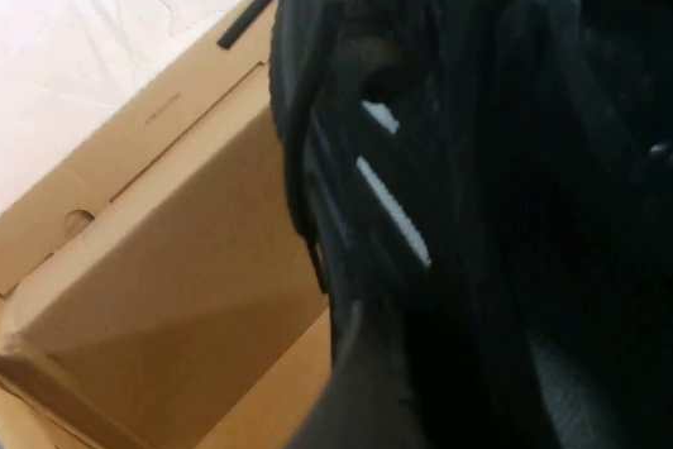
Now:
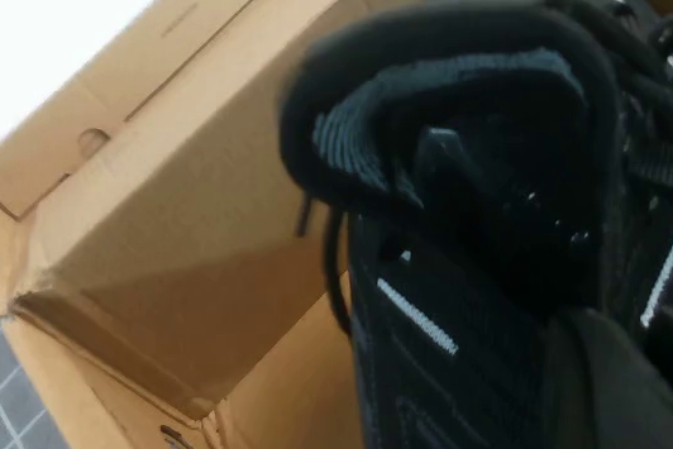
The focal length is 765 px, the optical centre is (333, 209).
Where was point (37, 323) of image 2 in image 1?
[4, 385]
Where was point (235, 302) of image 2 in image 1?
[196, 364]
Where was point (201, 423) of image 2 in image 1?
out of view
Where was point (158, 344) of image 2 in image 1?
[121, 405]
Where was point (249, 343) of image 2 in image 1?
[209, 404]
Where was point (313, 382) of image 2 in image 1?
[270, 442]
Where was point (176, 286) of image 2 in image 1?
[139, 349]
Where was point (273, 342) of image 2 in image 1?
[233, 402]
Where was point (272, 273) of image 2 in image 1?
[232, 336]
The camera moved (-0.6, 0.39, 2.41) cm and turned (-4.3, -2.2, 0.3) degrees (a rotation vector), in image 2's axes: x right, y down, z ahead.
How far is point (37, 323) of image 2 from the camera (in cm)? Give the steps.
In image 1: (4, 385)
Lens distortion: small
With the camera's turn undone = (4, 385) rotated by (4.3, 2.2, -0.3) degrees = (43, 325)
Disparity in x = 43 − 37 = 6 px, too small to triangulate
Estimated depth ≈ 28.6 cm
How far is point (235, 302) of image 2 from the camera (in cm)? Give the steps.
In image 1: (196, 364)
Lens distortion: small
With the camera's turn undone = (196, 364) rotated by (4.3, 2.2, -0.3) degrees = (228, 305)
Disparity in x = 228 − 235 = -7 px, too small to triangulate
Estimated depth ≈ 34.0 cm
